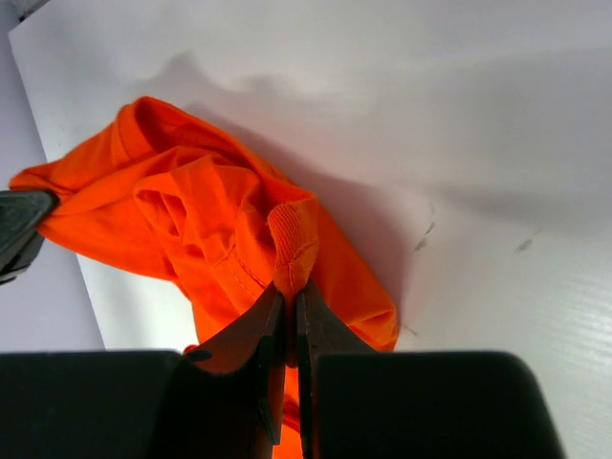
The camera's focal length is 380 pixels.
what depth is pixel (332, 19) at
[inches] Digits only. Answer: 7.2
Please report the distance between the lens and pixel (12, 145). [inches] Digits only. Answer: 22.7
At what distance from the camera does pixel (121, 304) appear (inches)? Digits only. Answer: 22.3
